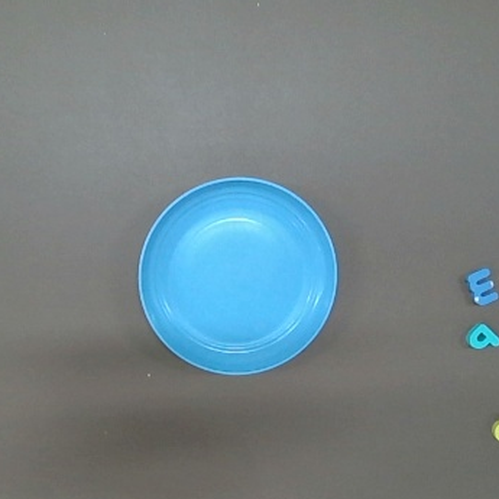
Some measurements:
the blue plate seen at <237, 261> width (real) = 196 mm.
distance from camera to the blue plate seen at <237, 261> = 575 mm.
